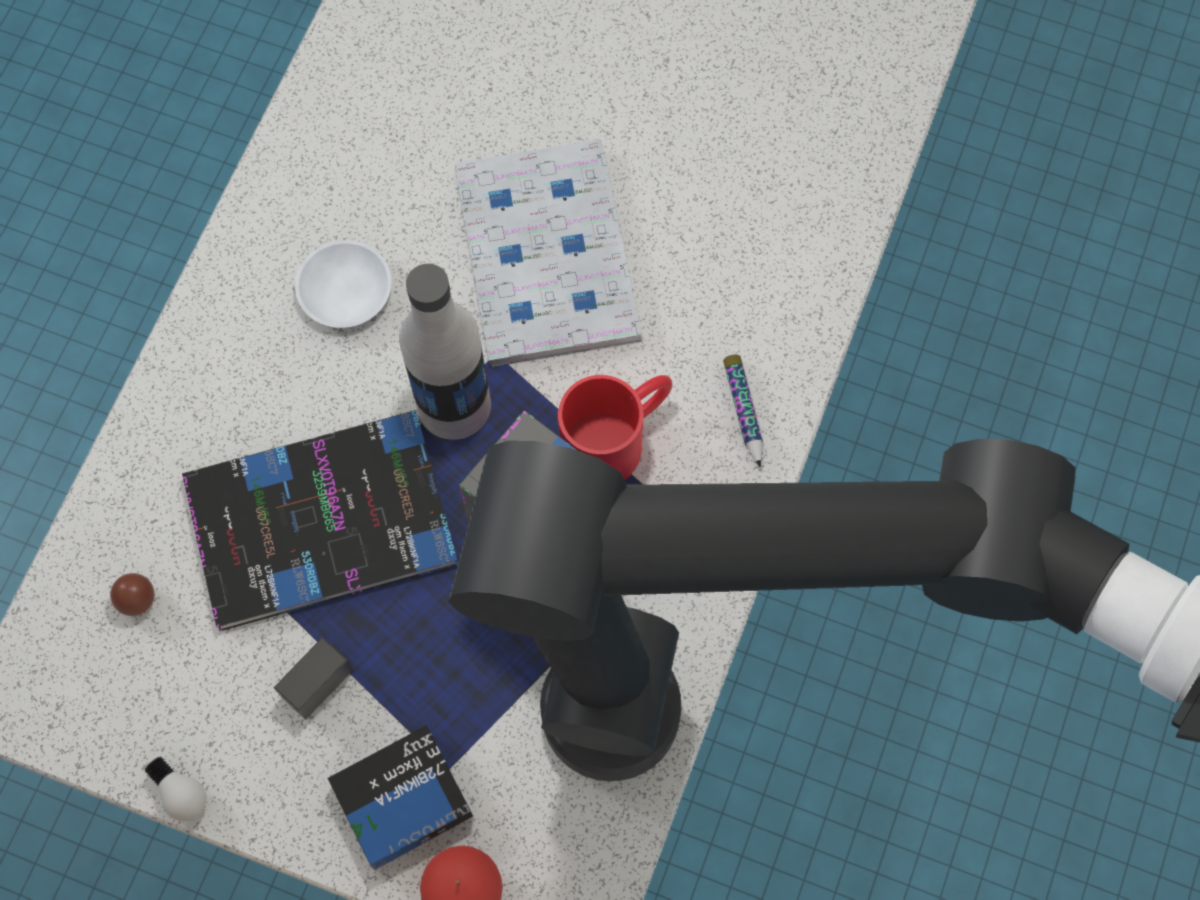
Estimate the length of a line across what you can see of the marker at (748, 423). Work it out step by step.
True size ~ 9.5 cm
Edge pixels: (731, 355), (759, 466)
Size in pixels = sqrt((759 - 731)**2 + (466 - 355)**2) = 114 px
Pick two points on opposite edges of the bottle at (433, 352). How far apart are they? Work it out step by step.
True size ~ 5.8 cm
Edge pixels: (403, 358), (480, 344)
Size in pixels = sqrt((480 - 403)**2 + (358 - 344)**2) = 78 px
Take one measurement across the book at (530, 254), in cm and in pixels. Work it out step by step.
True size ~ 12.6 cm
Edge pixels: (472, 265), (621, 239)
Size in pixels = sqrt((621 - 472)**2 + (265 - 239)**2) = 151 px
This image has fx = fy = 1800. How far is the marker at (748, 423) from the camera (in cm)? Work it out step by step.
Depth = focal length * true size / size in pixels = 1800 * 9.5 / 114 = 150.0 cm
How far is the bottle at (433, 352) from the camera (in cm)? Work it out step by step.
Depth = focal length * true size / size in pixels = 1800 * 5.8 / 78 = 133.8 cm
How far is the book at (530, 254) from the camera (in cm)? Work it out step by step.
Depth = focal length * true size / size in pixels = 1800 * 12.6 / 151 = 150.2 cm
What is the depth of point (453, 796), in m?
1.335
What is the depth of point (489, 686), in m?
1.391
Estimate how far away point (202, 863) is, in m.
2.081
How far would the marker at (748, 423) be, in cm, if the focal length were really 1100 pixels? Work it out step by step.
Depth = focal length * true size / size in pixels = 1100 * 9.5 / 114 = 91.7 cm
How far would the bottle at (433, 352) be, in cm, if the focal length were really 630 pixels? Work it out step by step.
Depth = focal length * true size / size in pixels = 630 * 5.8 / 78 = 46.8 cm
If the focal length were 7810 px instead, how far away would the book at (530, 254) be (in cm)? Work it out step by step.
Depth = focal length * true size / size in pixels = 7810 * 12.6 / 151 = 651.7 cm
